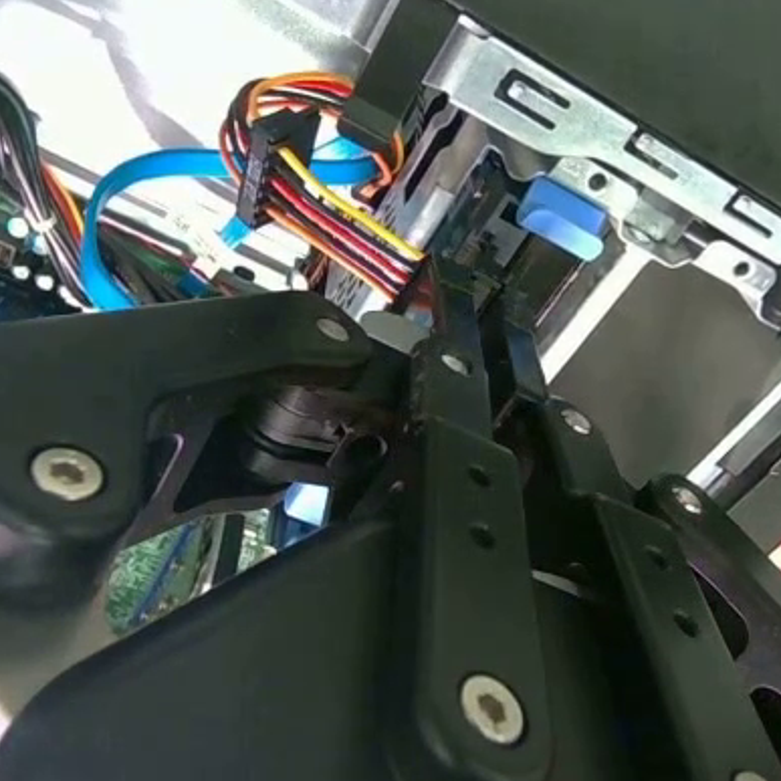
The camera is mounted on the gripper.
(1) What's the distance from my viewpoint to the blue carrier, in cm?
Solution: 14.9 cm
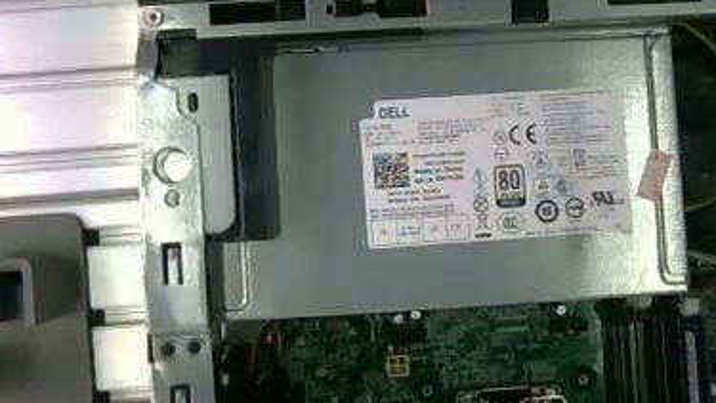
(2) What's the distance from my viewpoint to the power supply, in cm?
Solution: 22.0 cm
